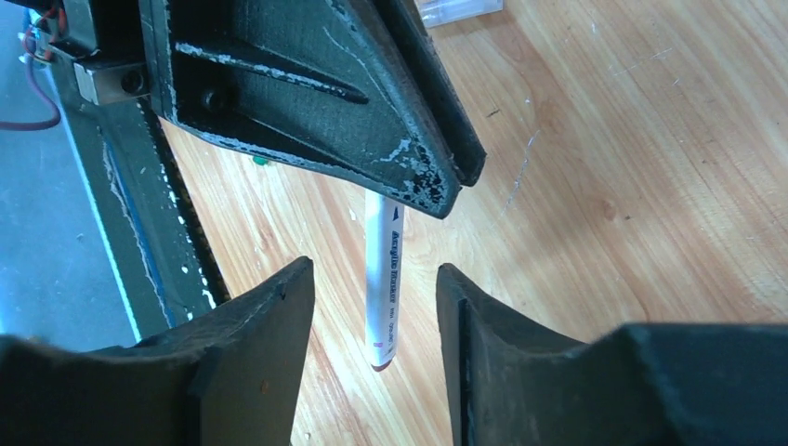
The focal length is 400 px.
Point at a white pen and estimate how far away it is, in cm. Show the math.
Location: (384, 213)
Edges: (366, 281), (400, 281)
Span in the image = 400 - 366 = 34 px
Actual span ~ 1.1 cm
Depth = focal length * actual span / span in the image = 400 * 1.1 / 34 = 12.9 cm
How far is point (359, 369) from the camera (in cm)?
25.5
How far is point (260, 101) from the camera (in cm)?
11.2
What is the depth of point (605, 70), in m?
0.176
